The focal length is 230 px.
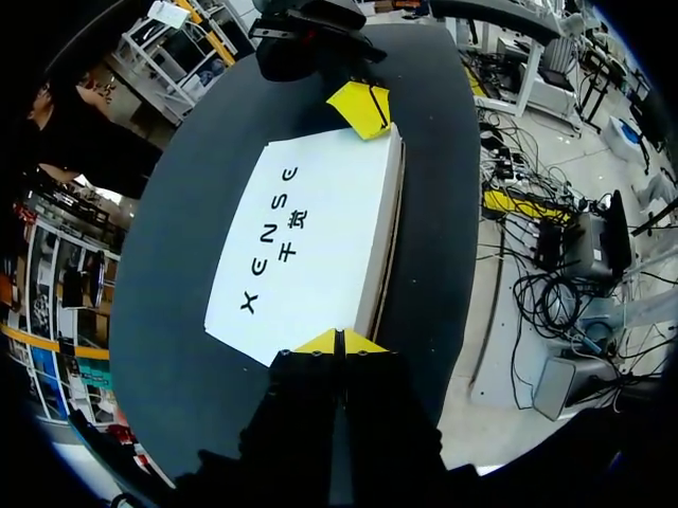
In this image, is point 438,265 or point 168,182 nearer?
point 438,265

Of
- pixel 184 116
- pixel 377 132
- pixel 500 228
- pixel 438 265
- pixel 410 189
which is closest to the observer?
pixel 377 132

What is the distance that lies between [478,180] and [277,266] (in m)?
0.19

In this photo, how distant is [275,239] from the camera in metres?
0.16

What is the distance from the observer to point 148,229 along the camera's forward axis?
327mm

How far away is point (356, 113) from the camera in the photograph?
5.13 inches

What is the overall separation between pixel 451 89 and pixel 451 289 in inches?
10.26

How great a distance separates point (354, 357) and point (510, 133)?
1.50 m

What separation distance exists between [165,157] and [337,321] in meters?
0.59

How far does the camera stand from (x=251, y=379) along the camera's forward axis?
0.18 metres

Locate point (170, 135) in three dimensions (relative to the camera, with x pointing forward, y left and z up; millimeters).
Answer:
(2273, 2520, 1667)

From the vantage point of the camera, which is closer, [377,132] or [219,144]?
[377,132]

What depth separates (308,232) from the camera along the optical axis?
0.488ft

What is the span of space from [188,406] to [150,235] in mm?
314

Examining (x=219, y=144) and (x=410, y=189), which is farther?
(x=219, y=144)

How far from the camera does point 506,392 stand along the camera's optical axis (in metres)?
0.55

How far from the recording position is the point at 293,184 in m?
0.17

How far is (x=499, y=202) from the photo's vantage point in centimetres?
82.8

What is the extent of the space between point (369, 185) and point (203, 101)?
639mm

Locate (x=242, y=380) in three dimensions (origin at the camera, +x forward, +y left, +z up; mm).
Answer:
(184, 101, -135)

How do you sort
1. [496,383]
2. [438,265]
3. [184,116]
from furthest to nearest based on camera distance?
[184,116]
[496,383]
[438,265]

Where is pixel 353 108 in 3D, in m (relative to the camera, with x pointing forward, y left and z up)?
(0.127, -0.008, 0.092)

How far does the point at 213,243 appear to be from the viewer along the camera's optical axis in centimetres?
24.5
